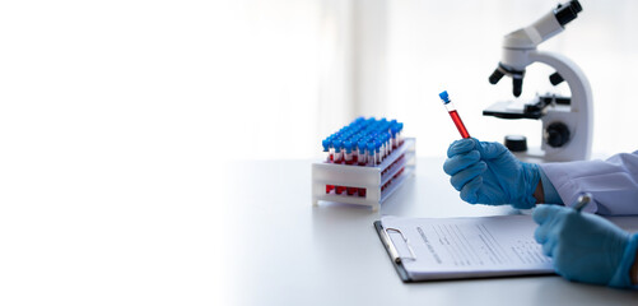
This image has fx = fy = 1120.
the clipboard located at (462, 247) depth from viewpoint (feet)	5
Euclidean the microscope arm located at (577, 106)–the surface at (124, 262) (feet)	3
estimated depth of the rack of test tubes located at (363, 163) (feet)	5
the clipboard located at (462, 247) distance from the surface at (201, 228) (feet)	1
